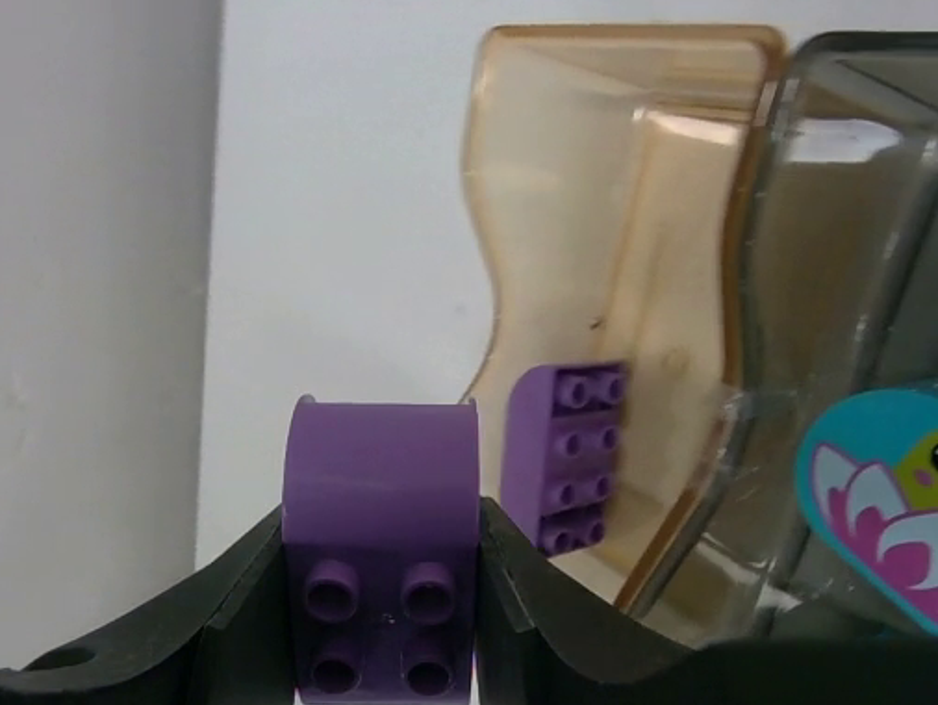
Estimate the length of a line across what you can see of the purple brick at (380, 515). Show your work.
Actual span ~ 5.2 cm
Endpoints: (376, 703), (383, 405)
Span in the image = sqrt((383 - 376)**2 + (703 - 405)**2) = 298 px
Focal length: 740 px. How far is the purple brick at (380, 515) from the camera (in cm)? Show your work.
Distance = focal length * actual span / span in the image = 740 * 5.2 / 298 = 12.9 cm
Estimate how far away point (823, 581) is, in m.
0.190
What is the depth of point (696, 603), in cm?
21.4
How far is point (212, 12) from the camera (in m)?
0.513
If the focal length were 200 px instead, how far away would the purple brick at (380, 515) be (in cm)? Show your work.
Distance = focal length * actual span / span in the image = 200 * 5.2 / 298 = 3.5 cm
